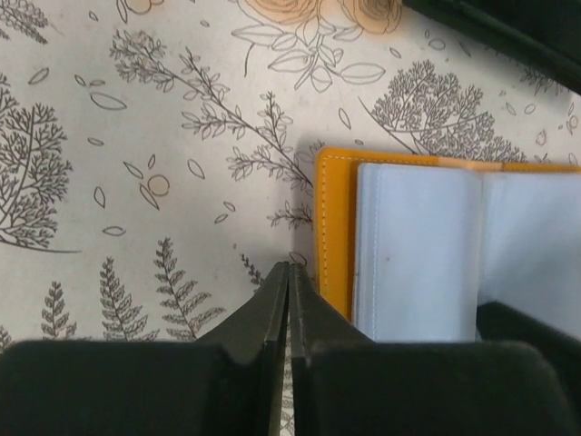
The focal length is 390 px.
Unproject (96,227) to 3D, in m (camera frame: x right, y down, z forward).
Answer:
(-0.065, 0.003, 0.131)

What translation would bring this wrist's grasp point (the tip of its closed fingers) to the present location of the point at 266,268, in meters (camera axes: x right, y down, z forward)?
(-0.009, -0.001, 0.001)

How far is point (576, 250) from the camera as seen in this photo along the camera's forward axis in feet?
0.589

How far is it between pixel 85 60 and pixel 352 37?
99 mm

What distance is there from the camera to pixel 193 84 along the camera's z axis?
5.49 inches

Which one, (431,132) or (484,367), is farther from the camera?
(431,132)

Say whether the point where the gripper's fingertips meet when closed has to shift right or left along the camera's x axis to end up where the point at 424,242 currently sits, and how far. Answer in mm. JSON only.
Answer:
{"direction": "right", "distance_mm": 53}

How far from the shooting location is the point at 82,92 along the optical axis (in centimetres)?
12.9

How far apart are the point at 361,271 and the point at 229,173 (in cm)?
6.1

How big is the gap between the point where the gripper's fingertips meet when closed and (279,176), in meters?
0.036

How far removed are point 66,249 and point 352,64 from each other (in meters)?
0.126

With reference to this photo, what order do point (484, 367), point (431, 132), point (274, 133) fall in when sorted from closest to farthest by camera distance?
point (484, 367)
point (274, 133)
point (431, 132)

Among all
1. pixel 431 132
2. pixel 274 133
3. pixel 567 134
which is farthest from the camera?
pixel 567 134

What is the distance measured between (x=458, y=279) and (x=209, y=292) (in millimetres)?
101

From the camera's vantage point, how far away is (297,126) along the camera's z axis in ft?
0.498

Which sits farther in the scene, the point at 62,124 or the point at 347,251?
the point at 347,251

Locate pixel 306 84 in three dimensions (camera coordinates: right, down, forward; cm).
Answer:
(0.6, -5.2, 15.2)

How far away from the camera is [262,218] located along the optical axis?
0.488 feet

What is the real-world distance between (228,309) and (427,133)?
112 millimetres

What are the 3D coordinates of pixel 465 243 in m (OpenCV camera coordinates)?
(0.072, 0.011, 0.160)

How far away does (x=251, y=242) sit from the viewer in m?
0.148

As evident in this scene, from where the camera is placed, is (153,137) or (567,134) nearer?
(153,137)

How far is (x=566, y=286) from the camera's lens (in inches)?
7.05

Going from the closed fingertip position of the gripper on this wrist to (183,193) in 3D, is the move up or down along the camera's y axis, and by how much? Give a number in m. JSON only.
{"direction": "up", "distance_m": 0.029}

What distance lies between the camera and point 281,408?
77 mm

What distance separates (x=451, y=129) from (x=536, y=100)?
54 millimetres

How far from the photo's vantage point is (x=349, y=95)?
0.158m
